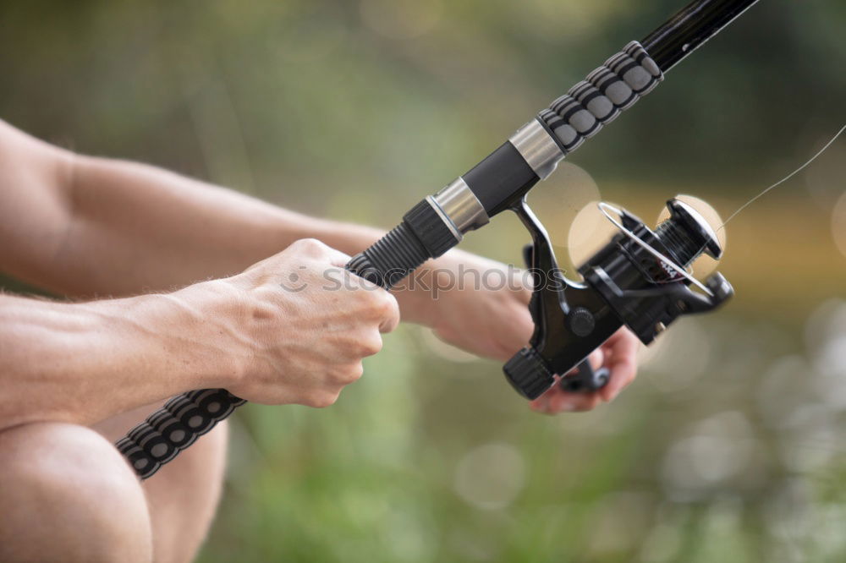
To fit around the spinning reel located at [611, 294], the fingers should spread 111 mm.
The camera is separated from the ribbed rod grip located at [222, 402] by 682 mm.
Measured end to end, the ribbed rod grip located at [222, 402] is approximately 226 mm.
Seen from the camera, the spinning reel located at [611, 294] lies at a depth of 698 mm.
